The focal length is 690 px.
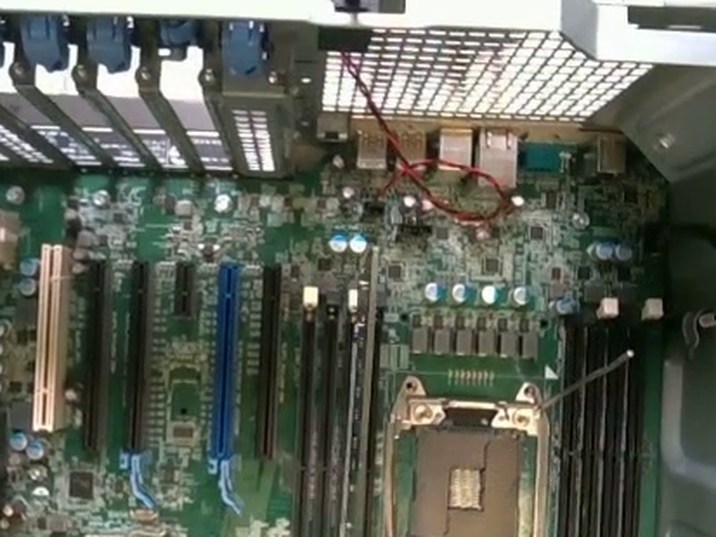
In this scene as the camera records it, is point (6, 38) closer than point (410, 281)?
Yes

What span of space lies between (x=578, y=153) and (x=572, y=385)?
0.109 metres

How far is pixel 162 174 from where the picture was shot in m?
0.326

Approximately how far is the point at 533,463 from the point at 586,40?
20.1 centimetres

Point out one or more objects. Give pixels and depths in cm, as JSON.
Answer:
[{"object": "ram", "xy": [359, 414], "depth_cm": 31.9}]

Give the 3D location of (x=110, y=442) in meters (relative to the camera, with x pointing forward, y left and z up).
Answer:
(0.310, 0.118, -0.083)

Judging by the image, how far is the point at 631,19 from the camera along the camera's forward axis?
209 mm

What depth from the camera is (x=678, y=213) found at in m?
0.336

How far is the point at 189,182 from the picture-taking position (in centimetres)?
32.7

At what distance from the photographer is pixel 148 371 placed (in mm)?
310

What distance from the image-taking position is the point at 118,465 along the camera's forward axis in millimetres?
307

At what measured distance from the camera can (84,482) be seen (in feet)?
1.002

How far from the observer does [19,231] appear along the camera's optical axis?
31.6 centimetres

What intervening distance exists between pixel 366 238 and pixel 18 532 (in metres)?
0.219

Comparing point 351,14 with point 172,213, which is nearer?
point 351,14

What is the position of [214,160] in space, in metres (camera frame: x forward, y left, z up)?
(0.306, 0.065, 0.048)
